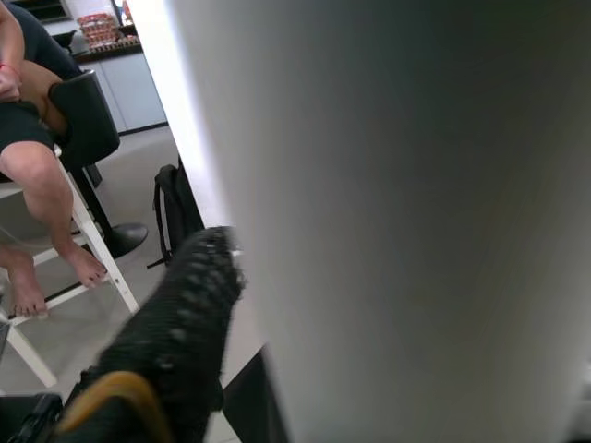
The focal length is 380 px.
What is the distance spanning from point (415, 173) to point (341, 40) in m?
0.02

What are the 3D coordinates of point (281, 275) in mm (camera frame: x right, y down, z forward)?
(-3, 11, 71)

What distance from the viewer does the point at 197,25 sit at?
85mm

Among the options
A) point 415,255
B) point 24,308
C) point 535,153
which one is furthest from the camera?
point 24,308

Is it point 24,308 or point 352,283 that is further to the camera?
point 24,308

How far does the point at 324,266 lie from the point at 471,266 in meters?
0.03

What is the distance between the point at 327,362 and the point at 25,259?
1.31 meters

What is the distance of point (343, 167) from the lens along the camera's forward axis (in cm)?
6.6

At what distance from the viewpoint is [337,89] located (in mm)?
60

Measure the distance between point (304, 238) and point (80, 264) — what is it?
1223 mm

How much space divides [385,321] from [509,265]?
0.87 inches

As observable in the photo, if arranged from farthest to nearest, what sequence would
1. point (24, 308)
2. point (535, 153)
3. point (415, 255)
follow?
point (24, 308), point (415, 255), point (535, 153)

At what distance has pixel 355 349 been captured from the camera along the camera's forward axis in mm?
68

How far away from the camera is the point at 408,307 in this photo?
0.06 meters

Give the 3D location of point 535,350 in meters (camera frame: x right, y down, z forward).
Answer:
(0.040, 0.022, 0.062)

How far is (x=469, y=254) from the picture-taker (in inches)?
2.46

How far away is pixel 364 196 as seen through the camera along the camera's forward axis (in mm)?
66

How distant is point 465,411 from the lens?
0.07m

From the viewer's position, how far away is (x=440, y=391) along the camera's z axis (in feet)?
0.22

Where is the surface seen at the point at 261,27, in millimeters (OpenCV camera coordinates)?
(-5, -30, 59)

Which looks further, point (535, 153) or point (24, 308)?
point (24, 308)

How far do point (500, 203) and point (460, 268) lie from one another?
19 millimetres

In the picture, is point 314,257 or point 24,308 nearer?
point 314,257
